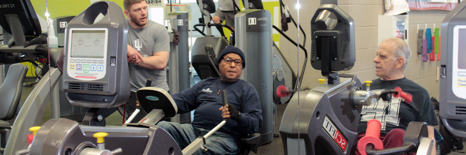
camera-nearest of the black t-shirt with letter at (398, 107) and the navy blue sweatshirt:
the black t-shirt with letter
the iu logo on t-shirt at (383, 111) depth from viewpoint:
2.97 m
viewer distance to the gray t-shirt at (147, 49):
3.20 m
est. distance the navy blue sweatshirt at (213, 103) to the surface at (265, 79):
1.15 m
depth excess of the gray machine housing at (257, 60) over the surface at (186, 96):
0.88 m
